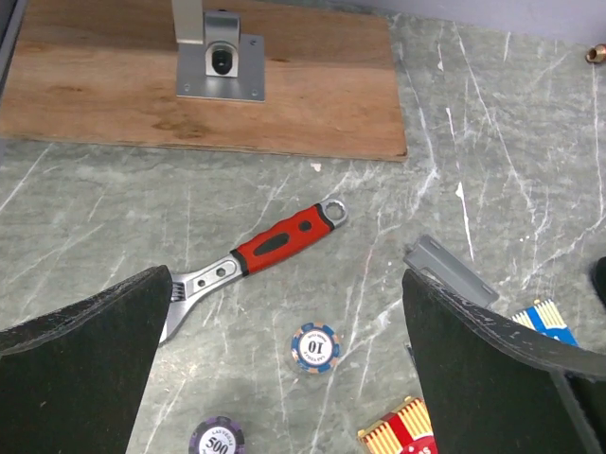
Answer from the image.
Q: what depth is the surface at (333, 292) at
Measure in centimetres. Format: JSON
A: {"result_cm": 41.8}
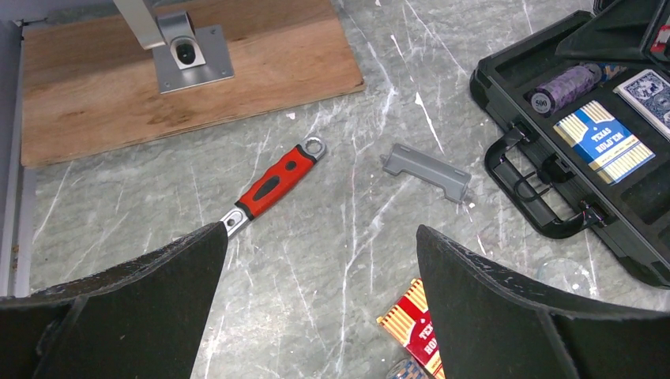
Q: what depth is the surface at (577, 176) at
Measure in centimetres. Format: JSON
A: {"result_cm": 38.2}
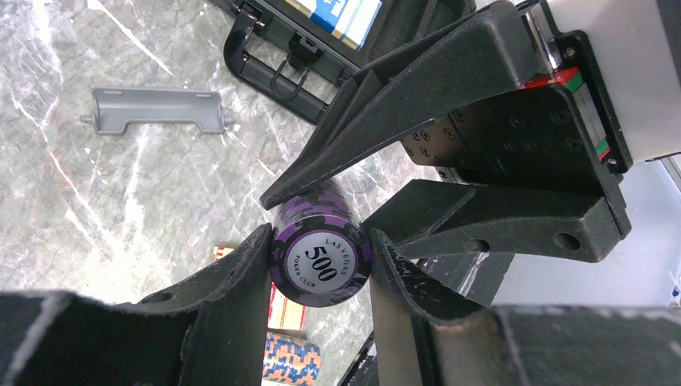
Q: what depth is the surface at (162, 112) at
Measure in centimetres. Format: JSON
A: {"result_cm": 31.4}
